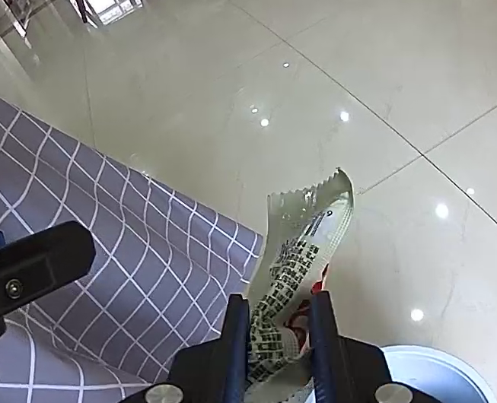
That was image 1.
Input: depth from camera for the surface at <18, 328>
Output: approx. 24.2 cm
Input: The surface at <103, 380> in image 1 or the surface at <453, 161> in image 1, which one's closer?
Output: the surface at <103, 380> in image 1
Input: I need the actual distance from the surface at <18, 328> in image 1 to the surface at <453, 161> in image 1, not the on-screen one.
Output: approx. 97.4 cm
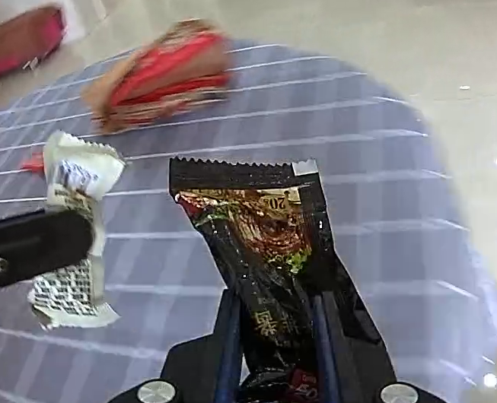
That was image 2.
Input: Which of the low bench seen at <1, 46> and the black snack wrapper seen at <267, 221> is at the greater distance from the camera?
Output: the low bench
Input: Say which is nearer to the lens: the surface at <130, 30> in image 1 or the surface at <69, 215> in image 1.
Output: the surface at <69, 215> in image 1
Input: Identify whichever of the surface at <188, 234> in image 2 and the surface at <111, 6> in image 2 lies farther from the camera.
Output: the surface at <111, 6> in image 2
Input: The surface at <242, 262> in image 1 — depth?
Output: approx. 60.2 cm
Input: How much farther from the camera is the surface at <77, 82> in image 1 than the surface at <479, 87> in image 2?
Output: 73.5 cm
